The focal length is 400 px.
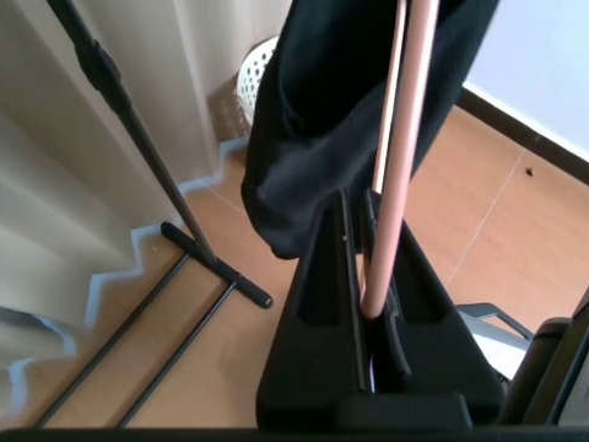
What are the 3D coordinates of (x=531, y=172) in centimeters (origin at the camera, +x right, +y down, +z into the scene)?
(84.2, -17.2, 134.9)

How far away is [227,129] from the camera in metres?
1.199

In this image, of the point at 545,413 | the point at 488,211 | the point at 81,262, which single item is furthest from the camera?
the point at 488,211

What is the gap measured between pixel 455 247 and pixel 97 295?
42.58 inches

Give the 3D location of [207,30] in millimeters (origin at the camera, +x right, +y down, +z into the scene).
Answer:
(-177, -396, 842)

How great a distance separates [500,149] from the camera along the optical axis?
1.387 m

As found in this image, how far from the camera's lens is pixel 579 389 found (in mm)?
291

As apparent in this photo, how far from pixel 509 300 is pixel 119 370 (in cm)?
113.9

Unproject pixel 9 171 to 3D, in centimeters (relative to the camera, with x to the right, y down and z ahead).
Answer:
(-44.8, -7.9, 66.3)

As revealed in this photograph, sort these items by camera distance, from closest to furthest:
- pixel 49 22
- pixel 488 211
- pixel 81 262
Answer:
pixel 49 22 < pixel 81 262 < pixel 488 211

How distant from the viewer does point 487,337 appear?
2.952 ft

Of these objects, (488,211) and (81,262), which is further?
(488,211)

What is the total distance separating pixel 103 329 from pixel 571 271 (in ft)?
4.654

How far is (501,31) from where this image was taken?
3.803ft

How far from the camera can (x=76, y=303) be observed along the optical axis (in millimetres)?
1083

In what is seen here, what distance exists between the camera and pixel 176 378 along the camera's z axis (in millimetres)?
1092

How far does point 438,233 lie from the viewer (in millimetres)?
1262

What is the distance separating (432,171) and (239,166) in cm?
65.8

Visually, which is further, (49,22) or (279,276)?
(279,276)

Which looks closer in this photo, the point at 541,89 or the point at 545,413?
the point at 545,413

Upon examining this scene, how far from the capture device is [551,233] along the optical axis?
1256 mm

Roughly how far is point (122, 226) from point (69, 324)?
283 mm

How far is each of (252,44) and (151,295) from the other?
740mm
